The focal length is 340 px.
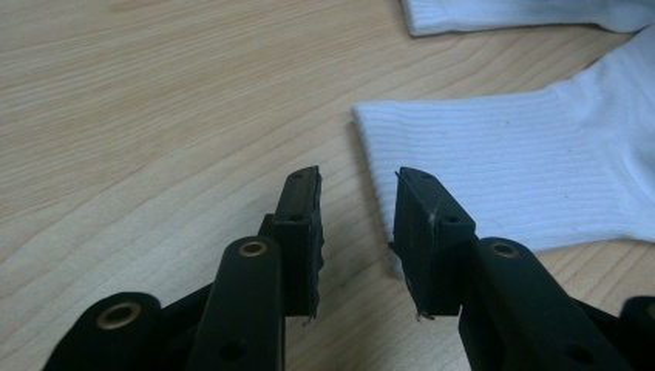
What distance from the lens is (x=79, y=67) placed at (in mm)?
146

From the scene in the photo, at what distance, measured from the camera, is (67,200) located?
12.0cm

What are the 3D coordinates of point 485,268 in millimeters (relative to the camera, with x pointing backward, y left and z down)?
(-64, -31, 16)

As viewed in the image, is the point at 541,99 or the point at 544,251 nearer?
the point at 544,251

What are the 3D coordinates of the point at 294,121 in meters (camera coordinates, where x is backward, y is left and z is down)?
(-0.142, 0.013, -0.027)

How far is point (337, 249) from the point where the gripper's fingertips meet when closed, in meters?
0.019

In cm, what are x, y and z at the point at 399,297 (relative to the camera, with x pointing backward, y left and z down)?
(-11.4, -2.5, 3.9)

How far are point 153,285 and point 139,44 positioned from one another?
0.113m

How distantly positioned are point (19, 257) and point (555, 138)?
0.686 ft

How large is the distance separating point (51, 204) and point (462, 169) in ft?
0.507

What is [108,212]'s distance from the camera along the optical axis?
11.9 cm

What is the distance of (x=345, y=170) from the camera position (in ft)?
0.438

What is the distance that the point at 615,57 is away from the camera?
17.0 cm

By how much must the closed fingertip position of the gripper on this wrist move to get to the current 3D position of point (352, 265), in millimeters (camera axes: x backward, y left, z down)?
(-5, 1, 22)

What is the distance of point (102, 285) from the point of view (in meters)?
0.109

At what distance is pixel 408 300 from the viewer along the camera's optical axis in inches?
4.49

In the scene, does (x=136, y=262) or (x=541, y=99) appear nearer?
(x=136, y=262)

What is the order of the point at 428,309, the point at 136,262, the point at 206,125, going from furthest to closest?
the point at 206,125
the point at 136,262
the point at 428,309

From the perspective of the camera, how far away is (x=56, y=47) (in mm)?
150

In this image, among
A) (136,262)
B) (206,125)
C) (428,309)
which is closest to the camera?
(428,309)

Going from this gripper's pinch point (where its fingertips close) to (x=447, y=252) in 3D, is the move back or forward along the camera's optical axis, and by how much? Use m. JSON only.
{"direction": "back", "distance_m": 0.039}

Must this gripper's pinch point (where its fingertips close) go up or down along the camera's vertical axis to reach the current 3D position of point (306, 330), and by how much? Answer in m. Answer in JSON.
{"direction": "down", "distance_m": 0.040}

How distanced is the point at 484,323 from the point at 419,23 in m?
0.149

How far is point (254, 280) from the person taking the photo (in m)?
0.061

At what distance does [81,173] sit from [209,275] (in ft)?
0.212

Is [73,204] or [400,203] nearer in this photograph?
[400,203]
